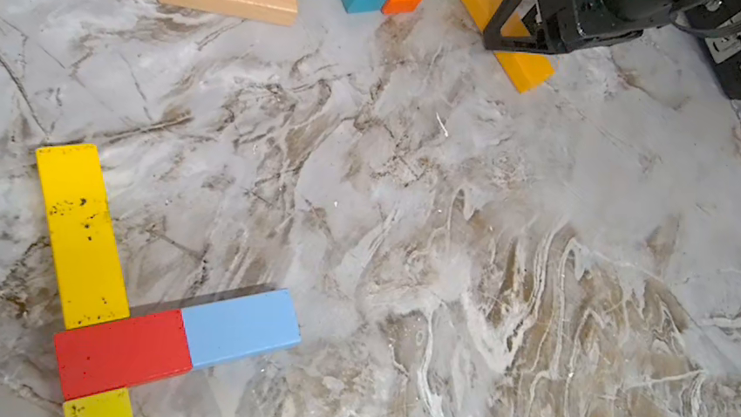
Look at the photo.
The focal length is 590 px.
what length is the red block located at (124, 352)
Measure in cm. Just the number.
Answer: 5.9
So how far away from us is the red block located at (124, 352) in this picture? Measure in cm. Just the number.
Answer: 27.7
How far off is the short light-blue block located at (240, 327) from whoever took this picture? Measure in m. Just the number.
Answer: 0.301
